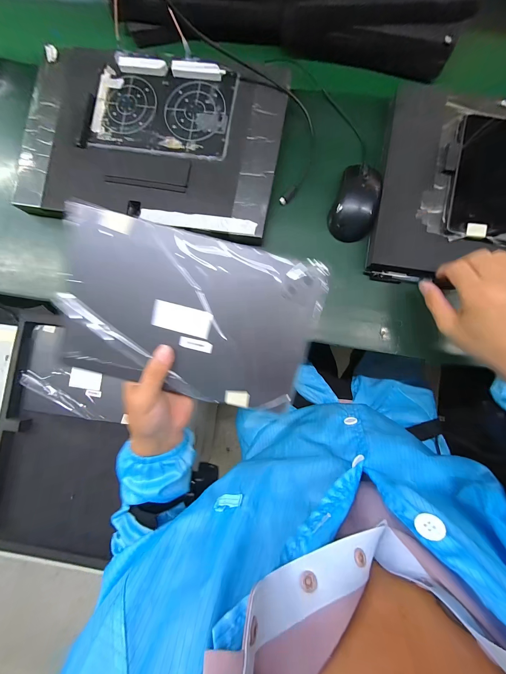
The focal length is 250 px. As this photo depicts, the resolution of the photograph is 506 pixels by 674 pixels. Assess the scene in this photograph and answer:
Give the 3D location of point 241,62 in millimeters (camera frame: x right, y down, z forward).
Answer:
(-16, -393, 359)

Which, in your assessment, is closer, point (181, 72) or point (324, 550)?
point (324, 550)

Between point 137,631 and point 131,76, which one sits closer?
point 137,631

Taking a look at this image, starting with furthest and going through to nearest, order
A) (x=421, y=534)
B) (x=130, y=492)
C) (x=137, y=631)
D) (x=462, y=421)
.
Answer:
(x=462, y=421)
(x=130, y=492)
(x=421, y=534)
(x=137, y=631)

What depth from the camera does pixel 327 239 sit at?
1.244 feet

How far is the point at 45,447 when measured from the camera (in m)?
0.473

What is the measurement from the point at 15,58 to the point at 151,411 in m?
0.651

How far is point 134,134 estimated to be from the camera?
36.8 cm

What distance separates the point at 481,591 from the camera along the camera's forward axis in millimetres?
154

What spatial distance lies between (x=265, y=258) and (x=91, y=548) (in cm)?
58.1

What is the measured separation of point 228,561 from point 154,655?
0.207 ft

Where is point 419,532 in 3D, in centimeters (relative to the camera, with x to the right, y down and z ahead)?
(13.1, 15.4, 19.8)

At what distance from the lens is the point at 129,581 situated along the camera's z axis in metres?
0.198

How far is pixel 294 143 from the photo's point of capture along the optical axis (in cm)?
36.9

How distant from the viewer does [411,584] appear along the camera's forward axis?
185mm

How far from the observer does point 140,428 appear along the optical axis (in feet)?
0.865

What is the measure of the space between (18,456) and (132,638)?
47.0 centimetres

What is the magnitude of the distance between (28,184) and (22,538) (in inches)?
23.53

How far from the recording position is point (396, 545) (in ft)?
0.681

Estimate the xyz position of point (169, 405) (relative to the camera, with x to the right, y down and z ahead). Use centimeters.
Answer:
(-9.8, 8.0, 29.4)

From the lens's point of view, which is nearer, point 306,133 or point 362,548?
point 362,548

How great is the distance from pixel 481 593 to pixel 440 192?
0.420 m

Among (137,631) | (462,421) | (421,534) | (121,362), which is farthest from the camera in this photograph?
(462,421)
